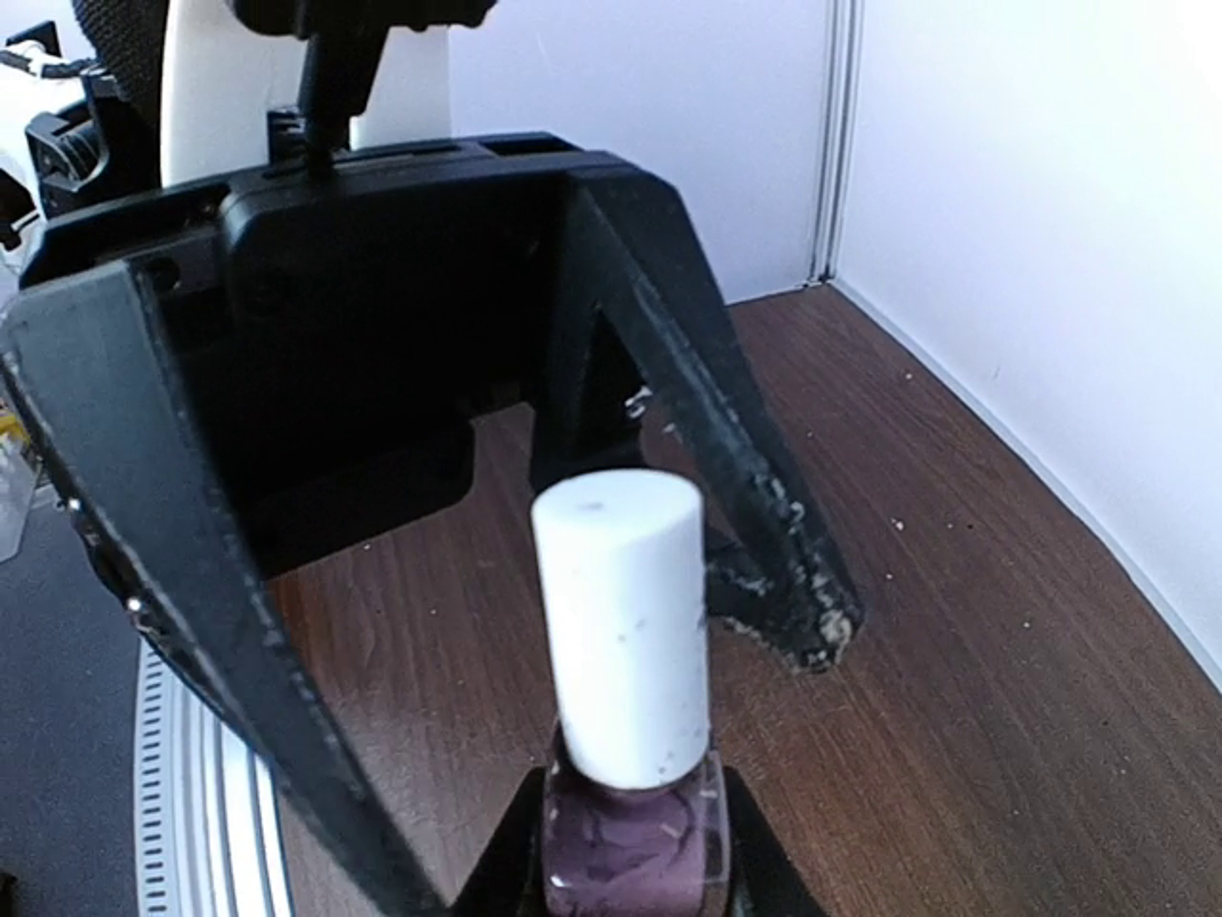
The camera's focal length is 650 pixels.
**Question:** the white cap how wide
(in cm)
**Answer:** 1.5 cm

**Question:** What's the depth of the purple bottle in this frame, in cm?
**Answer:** 6.0 cm

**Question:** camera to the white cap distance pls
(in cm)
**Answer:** 5.3 cm

